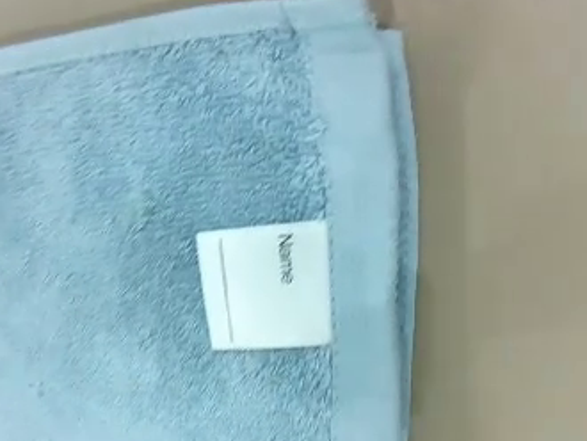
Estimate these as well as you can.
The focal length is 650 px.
Tell me how wide the white name label is. No need to be exact.
Answer:
It measures about 3 cm.
For this image, determine the depth of the white name label. No need to be exact.
Answer:
Maybe 17 cm.
